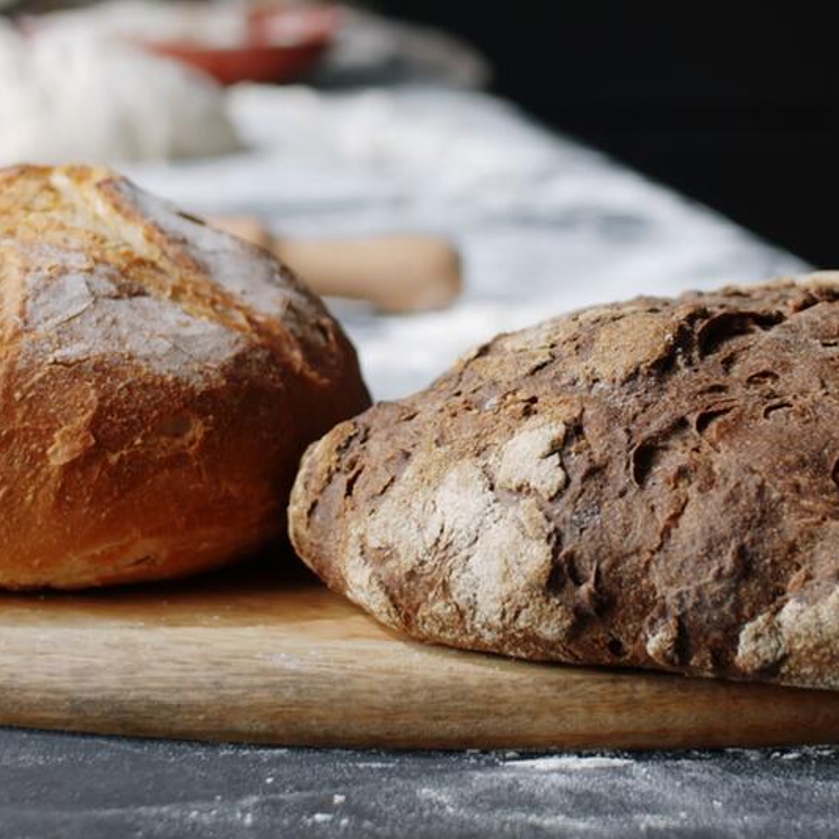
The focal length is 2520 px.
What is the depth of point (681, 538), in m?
0.641
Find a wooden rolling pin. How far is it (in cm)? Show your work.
Position in the image: (365, 266)
Endpoints: (208, 222), (459, 285)
Size in the image = √((459 - 208)² + (285 - 222)²) = 259 px
Physical size ≈ 10.8 cm
Distance = focal length × physical size / size in the image = 2520 × 10.8 / 259 = 105.1 cm
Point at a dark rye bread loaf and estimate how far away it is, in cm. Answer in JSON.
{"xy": [776, 492], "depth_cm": 63.8}
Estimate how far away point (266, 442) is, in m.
0.720
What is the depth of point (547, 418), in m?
0.663
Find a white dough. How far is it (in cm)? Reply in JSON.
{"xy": [46, 102], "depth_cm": 129.7}
